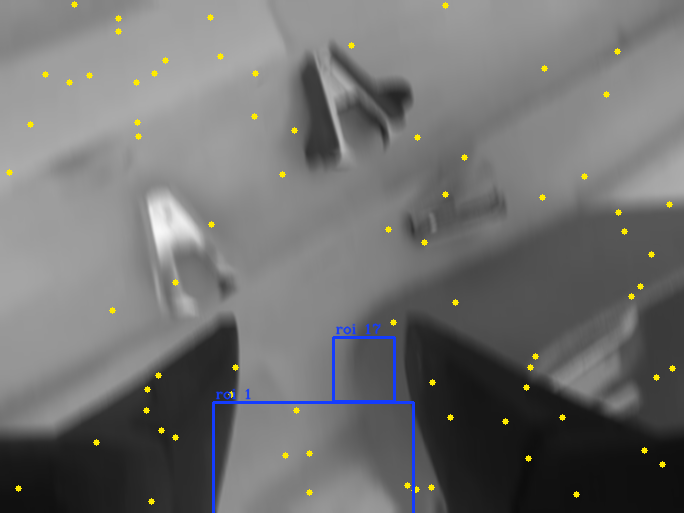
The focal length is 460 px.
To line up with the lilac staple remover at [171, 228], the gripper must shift left.
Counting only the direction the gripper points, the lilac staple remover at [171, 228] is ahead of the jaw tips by eleven centimetres.
